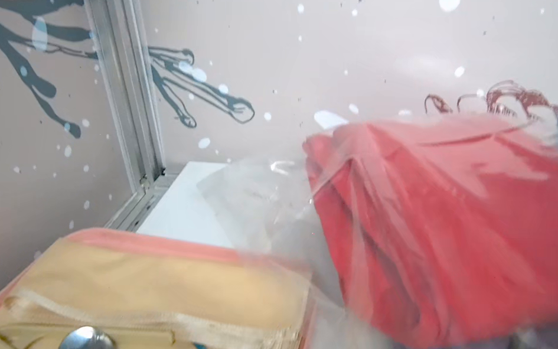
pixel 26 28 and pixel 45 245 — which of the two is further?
pixel 45 245

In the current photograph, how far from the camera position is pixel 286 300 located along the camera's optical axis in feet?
1.126

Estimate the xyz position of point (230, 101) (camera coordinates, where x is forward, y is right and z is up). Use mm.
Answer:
(545, -64, 95)

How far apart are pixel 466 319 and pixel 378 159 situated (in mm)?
129

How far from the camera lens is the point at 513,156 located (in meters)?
0.317

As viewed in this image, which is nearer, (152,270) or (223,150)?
(152,270)

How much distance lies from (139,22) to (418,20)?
348mm

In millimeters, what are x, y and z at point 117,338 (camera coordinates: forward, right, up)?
(330, -121, -116)

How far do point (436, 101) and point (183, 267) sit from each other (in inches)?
13.85

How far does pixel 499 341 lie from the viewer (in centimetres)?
22.8

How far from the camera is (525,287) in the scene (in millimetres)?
243

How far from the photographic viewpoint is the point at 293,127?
0.545 metres

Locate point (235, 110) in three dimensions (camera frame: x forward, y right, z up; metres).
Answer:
(0.550, -0.057, 0.084)

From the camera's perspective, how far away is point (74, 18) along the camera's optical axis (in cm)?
45.3

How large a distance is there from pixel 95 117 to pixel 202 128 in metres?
0.134

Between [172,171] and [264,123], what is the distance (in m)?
0.153

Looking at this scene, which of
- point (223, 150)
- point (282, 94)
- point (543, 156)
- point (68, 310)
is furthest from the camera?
point (223, 150)

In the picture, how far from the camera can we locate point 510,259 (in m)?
0.254

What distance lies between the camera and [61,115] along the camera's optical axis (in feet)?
1.475

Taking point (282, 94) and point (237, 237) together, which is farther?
point (282, 94)

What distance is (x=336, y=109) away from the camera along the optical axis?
1.710 ft

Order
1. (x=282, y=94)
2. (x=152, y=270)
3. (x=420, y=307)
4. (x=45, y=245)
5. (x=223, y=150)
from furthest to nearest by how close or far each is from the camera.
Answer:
(x=223, y=150) > (x=282, y=94) > (x=45, y=245) > (x=152, y=270) > (x=420, y=307)

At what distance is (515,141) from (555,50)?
0.608ft
